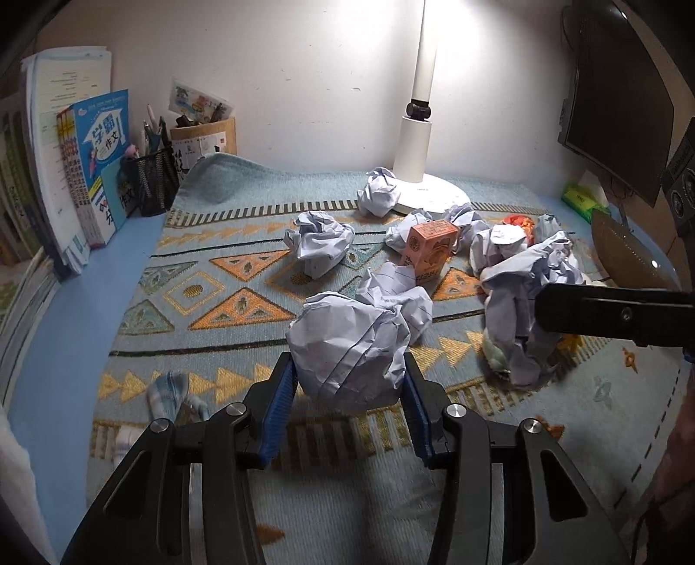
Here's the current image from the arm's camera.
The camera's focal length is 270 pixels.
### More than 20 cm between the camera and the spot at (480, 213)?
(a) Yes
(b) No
a

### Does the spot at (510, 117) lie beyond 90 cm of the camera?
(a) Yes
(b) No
b

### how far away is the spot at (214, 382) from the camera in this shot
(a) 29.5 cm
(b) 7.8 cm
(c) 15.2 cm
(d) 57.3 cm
c

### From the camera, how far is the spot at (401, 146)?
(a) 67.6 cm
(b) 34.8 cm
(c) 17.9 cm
b

